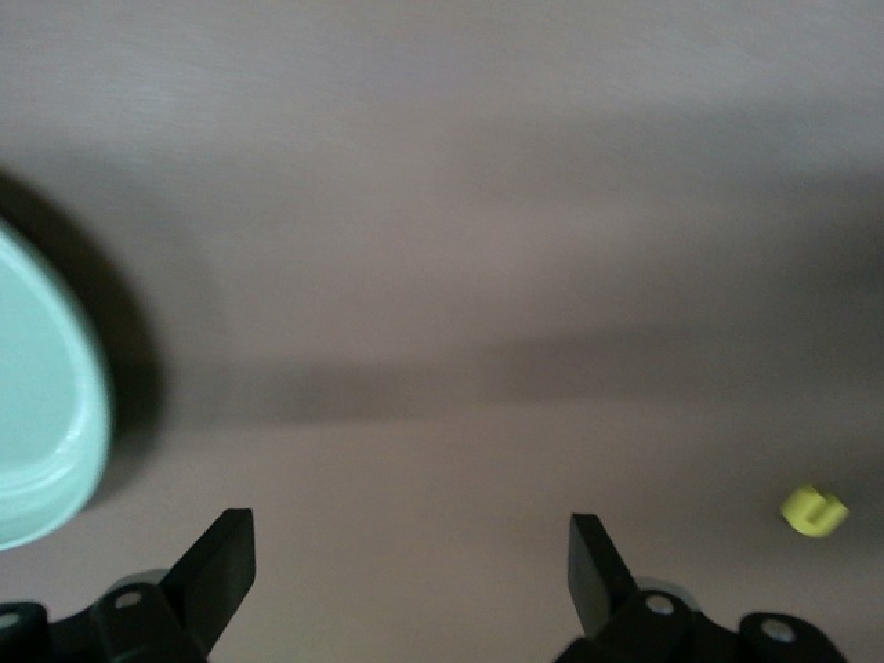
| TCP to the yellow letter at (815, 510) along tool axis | 11 cm |
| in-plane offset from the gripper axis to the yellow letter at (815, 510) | Right: 20 cm, then down: 4 cm |
